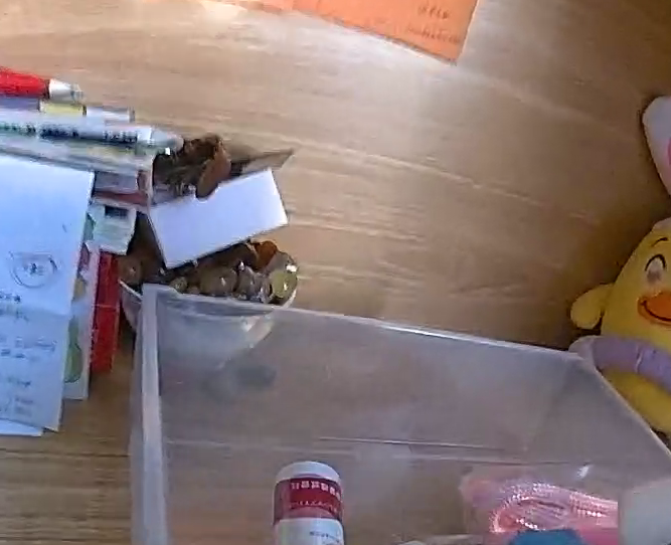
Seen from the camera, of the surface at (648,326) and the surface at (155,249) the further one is the surface at (648,326).
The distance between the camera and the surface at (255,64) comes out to 37.0 cm.
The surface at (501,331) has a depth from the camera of 52.3 cm.
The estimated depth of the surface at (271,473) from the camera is 28.7 cm.
